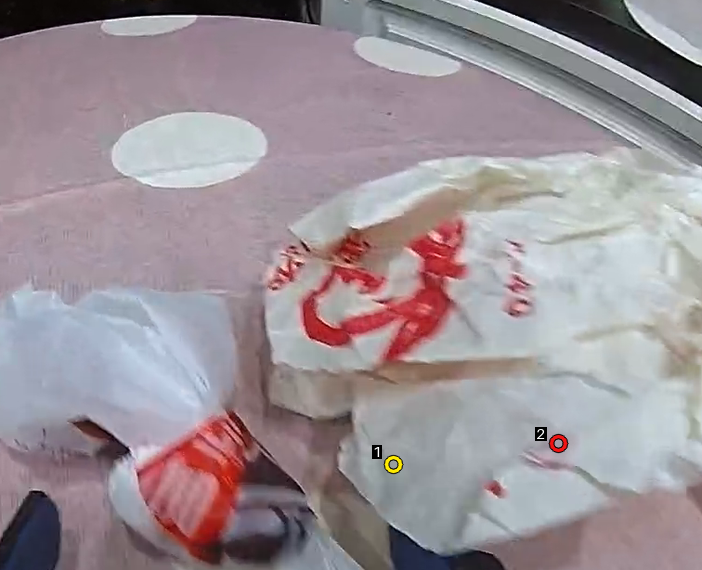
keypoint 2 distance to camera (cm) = 10
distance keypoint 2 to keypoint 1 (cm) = 3
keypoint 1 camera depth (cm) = 11
